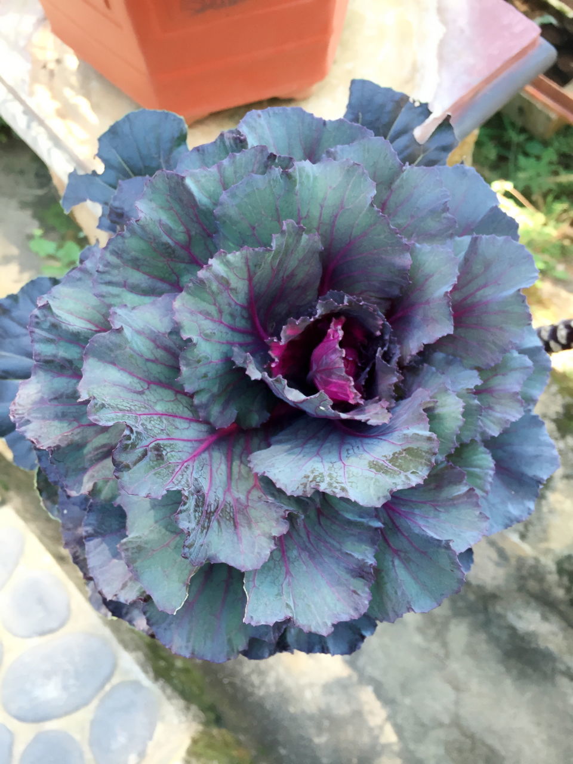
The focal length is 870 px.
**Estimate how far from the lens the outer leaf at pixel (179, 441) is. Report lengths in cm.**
It's roughly 45.0 cm from the lens.

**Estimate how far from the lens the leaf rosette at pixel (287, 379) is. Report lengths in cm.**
It's roughly 49.1 cm from the lens.

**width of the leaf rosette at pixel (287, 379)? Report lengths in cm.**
32.7 cm

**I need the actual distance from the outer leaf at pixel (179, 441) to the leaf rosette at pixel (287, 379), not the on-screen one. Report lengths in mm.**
77 mm or so.

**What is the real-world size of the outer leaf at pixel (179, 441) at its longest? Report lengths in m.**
I'd put the outer leaf at pixel (179, 441) at 0.142 m.

